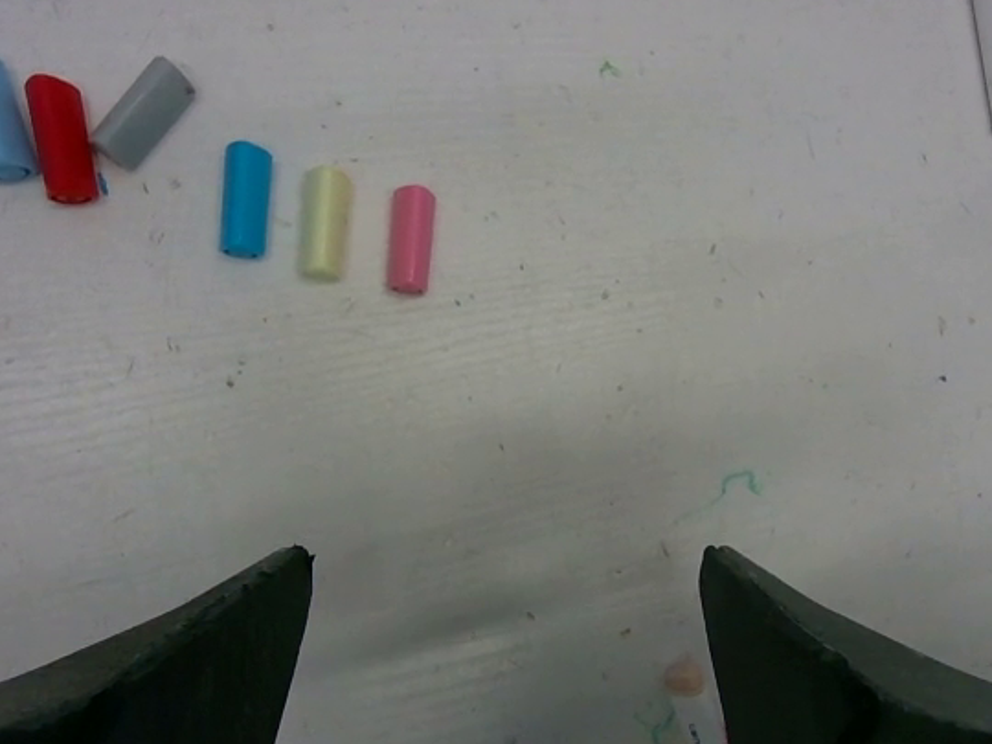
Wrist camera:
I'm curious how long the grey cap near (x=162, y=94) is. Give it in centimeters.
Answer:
3.0 centimeters
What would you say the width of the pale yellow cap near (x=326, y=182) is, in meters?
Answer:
0.013 meters
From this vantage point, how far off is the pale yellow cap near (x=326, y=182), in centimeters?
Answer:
20.6 centimeters
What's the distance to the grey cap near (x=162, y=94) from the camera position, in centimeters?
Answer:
19.3 centimeters
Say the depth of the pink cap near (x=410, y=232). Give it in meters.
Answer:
0.213 meters
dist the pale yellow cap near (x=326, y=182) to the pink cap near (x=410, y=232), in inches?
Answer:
1.1 inches
